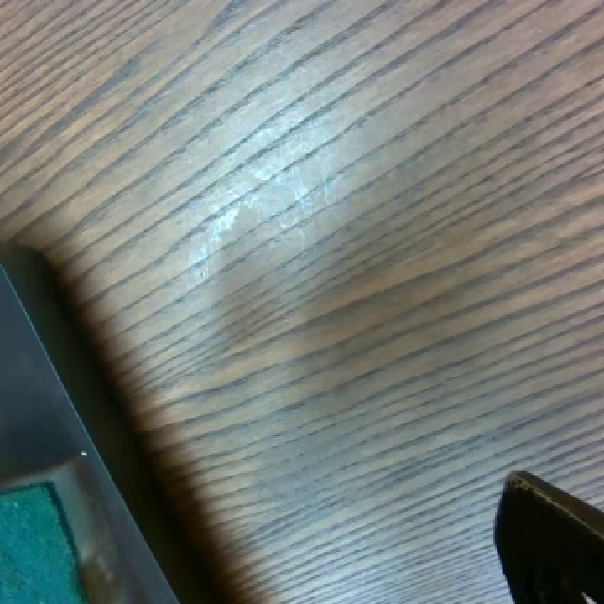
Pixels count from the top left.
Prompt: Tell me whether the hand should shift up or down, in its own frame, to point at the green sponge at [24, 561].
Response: Down

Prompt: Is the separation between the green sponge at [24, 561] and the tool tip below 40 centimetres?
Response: Yep

